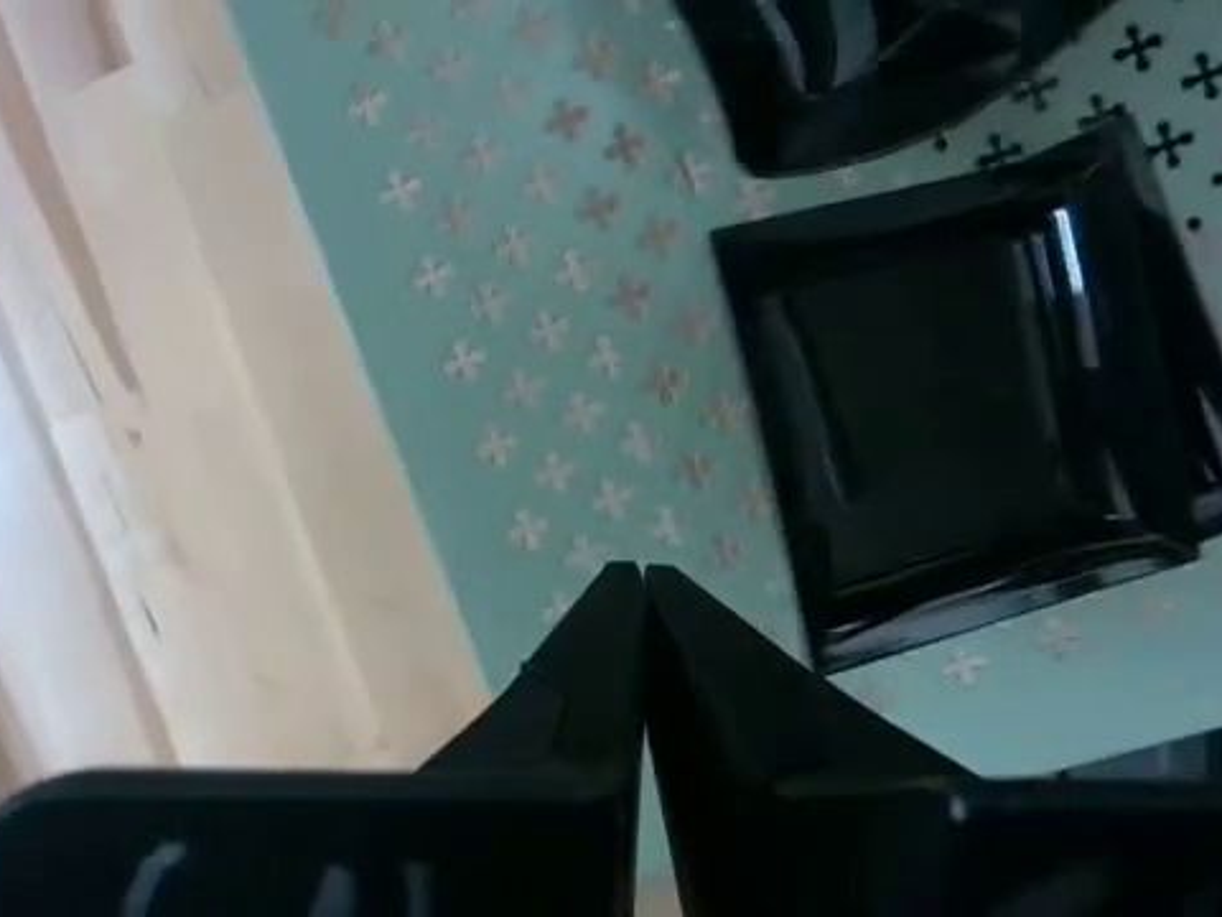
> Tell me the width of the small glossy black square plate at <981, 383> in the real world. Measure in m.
Roughly 0.072 m.
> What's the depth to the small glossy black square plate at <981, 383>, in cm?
Around 13.6 cm.
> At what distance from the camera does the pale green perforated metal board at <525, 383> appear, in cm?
The depth is 14.6 cm.
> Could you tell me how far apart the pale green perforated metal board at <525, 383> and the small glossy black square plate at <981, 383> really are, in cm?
My estimate is 7.7 cm.
